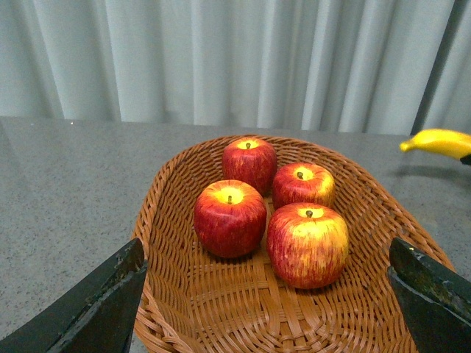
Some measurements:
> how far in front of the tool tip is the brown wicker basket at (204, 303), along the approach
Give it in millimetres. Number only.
81
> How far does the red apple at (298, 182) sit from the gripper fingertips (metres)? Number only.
0.212
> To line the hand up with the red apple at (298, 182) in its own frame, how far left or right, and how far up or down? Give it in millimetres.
right 57 / down 84
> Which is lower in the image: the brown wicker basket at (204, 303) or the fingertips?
the brown wicker basket at (204, 303)
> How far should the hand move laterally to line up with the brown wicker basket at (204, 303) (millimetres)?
left 34
